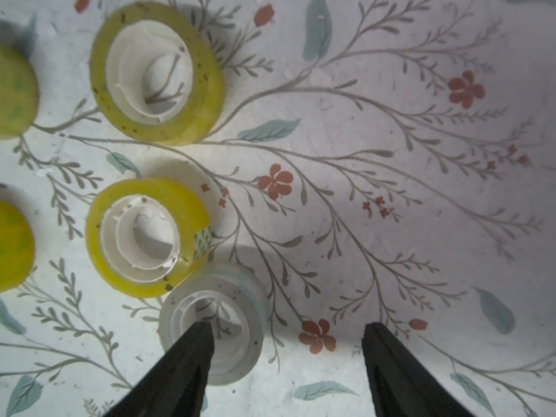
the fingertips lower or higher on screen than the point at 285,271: lower
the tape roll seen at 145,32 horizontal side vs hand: left
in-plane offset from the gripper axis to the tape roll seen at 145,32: 5.7 centimetres left / 10.3 centimetres up
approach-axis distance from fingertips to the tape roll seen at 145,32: 4.8 centimetres
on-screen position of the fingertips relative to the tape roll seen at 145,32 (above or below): below
